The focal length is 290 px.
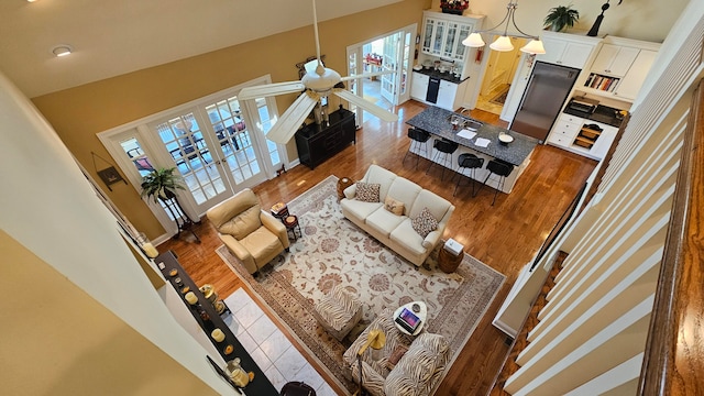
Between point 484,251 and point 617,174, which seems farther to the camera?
point 484,251

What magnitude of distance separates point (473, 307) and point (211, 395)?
383 cm

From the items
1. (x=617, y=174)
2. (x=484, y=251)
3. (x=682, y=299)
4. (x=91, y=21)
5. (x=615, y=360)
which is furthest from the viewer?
(x=484, y=251)

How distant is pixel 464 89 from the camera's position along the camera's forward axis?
7.77m

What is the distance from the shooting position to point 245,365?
102 inches

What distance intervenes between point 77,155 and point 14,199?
4.15 m

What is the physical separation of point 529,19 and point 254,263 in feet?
23.7

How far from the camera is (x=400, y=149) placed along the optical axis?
679 cm

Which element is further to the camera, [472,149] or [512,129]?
[512,129]

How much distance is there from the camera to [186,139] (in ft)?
14.8

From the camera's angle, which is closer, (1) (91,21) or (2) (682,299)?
(2) (682,299)

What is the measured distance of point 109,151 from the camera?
3.76 meters

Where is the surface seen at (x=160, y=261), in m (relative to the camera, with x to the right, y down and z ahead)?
(-2.34, 0.77, 3.50)

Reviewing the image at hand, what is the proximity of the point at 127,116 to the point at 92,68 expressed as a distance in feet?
2.28

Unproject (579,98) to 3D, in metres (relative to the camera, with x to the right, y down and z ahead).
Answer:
(4.89, -2.14, 6.17)

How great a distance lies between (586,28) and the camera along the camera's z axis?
18.4 feet

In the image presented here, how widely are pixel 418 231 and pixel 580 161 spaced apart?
4.58 metres

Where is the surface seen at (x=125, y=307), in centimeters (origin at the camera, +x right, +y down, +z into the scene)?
(-51, 25, 65)

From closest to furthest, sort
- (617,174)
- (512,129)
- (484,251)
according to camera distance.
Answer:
1. (617,174)
2. (484,251)
3. (512,129)

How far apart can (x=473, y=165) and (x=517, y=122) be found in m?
2.57

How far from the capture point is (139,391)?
0.64 metres

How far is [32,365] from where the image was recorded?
17.5 inches

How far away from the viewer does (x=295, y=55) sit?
5074 millimetres
